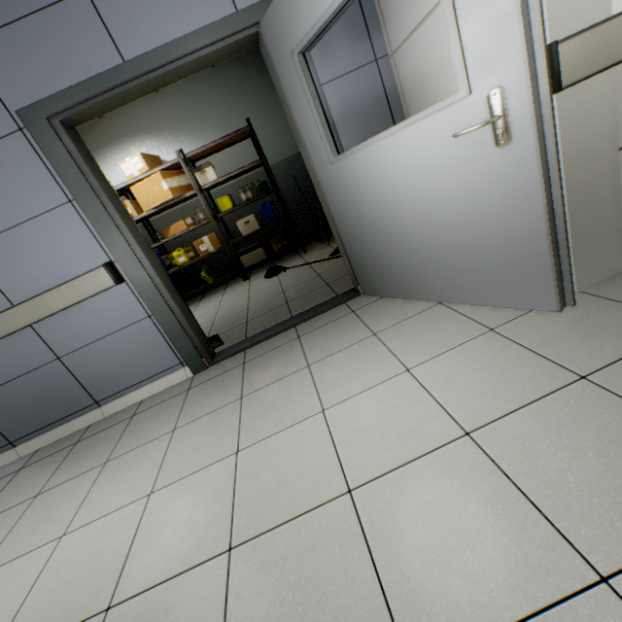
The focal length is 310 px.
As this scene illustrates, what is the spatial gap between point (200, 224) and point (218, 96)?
7.29 feet

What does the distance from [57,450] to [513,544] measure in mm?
3185

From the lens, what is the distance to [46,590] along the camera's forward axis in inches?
53.4

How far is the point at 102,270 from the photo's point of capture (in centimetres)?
236

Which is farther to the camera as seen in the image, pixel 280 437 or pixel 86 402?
pixel 86 402

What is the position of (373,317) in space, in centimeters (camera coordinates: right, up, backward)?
(47, -5, -235)

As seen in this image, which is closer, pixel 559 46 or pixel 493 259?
pixel 559 46

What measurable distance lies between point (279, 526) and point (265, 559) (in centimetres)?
11

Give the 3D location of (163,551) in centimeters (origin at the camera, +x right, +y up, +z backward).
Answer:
(-61, -99, -129)

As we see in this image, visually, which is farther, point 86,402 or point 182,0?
point 86,402

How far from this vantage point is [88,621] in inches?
45.3

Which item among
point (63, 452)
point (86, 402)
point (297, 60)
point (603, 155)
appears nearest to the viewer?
point (603, 155)

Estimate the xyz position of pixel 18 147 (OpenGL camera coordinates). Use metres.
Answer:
(-1.96, 1.10, -2.09)

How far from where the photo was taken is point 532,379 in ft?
4.23

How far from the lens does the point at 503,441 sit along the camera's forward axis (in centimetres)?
111

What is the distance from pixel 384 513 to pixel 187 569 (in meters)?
0.78

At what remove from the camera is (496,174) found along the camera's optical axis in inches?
55.8

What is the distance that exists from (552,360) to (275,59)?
93.7 inches

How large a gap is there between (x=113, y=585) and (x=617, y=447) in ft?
6.16

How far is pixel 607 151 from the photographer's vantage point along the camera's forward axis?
1434mm

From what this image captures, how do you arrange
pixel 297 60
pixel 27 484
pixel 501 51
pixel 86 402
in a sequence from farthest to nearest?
pixel 86 402 > pixel 27 484 > pixel 297 60 > pixel 501 51

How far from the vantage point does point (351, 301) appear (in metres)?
2.79

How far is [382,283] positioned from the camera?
8.00 feet
